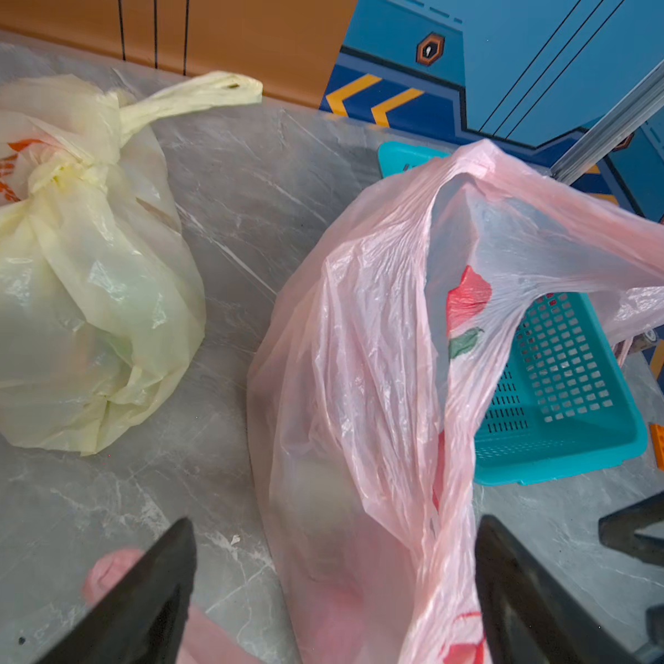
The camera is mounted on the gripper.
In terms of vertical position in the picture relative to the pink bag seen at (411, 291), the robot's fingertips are further down.
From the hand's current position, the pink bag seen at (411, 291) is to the right.
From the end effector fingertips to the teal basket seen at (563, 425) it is 45.0 centimetres.
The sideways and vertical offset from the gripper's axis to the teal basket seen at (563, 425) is 27.0 centimetres to the right and 21.5 centimetres down.
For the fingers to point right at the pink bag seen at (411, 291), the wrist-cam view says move up.
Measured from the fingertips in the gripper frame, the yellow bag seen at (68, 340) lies 16.7 centimetres to the left, 2.2 centimetres down and 13.9 centimetres forward.
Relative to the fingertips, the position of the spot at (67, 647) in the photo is lower.
